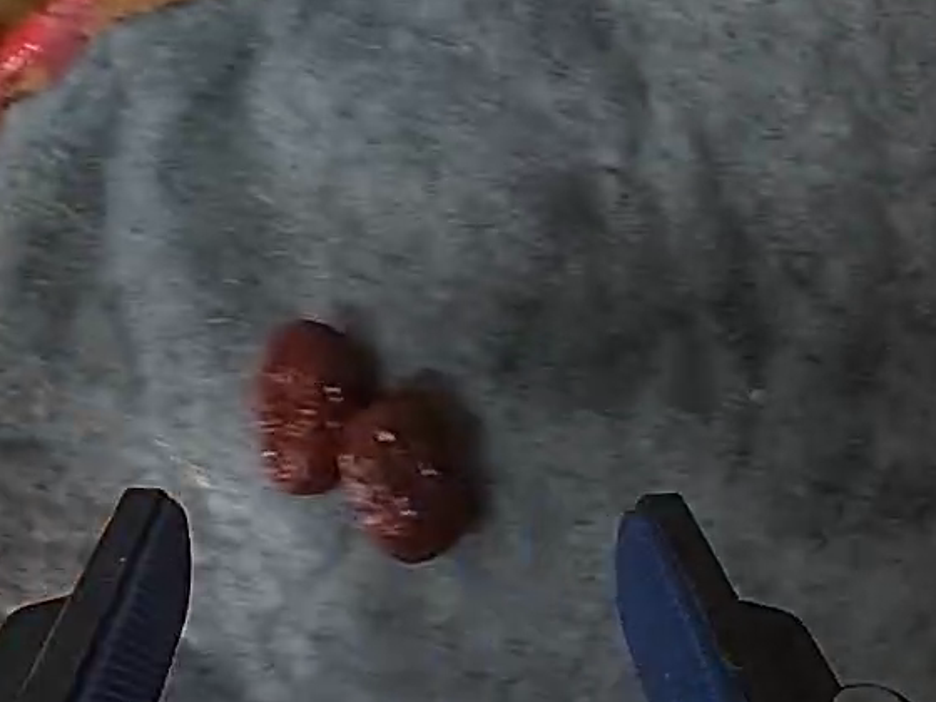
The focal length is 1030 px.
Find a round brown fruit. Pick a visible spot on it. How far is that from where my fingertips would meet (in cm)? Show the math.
Where the fingertips would meet: pixel (397, 527), depth ≈ 12.9 cm
Round brown fruit: pixel (316, 378), depth ≈ 17.5 cm
Ahead = object depth - fingertip depth = 17.5 - 12.9 = 4.6 cm
Right of the fingertips ≈ -1.4 cm
Down from the fingertips ≈ -1.4 cm
Straight-line distance = sqrt(ahead^2 + right^2 + down^2) = sqrt(4.6^2 + (-1.4)^2 + (-1.4)^2) = 5.0 cm
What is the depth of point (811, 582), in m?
0.130
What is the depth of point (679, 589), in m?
0.092
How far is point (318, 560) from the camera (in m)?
0.185
